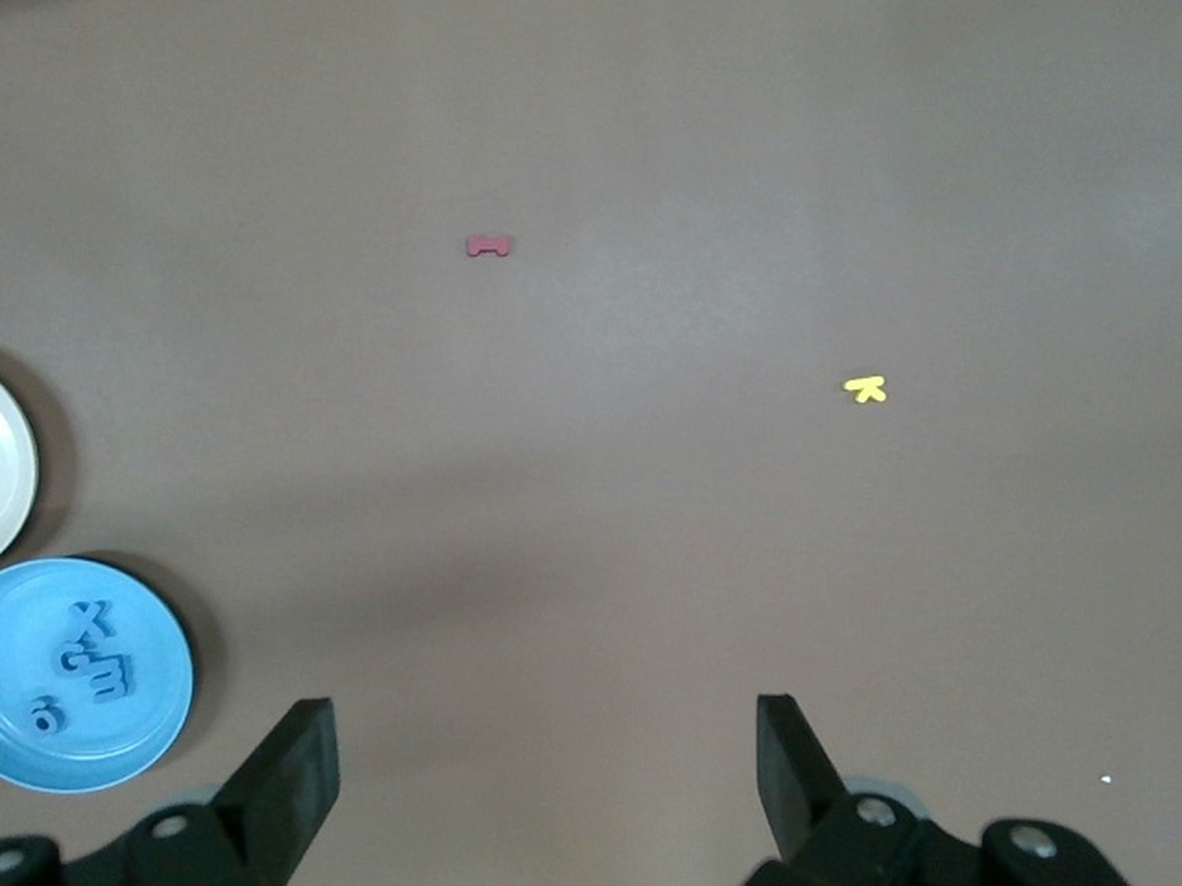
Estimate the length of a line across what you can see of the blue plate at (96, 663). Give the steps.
Real span: about 19.0 cm
Edges: (96, 563), (96, 789)
Span in pixels = 789 - 563 = 226 px
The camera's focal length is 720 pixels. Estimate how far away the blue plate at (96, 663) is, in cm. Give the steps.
Depth = focal length * real span / span in pixels = 720 * 19.0 / 226 = 60.5 cm
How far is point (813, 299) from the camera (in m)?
0.606
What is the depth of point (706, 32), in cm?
57.8
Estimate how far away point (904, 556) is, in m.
0.633
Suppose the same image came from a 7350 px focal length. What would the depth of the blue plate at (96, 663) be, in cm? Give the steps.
Depth = focal length * real span / span in pixels = 7350 * 19.0 / 226 = 617.9 cm
